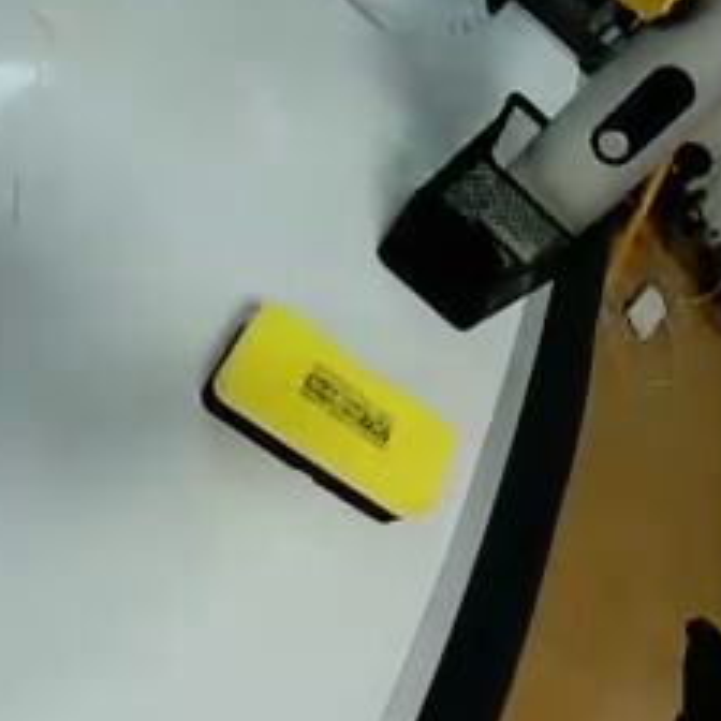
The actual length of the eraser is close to 0.113 meters.
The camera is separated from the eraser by 0.286 meters.
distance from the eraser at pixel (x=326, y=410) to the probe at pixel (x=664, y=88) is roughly 0.197 meters
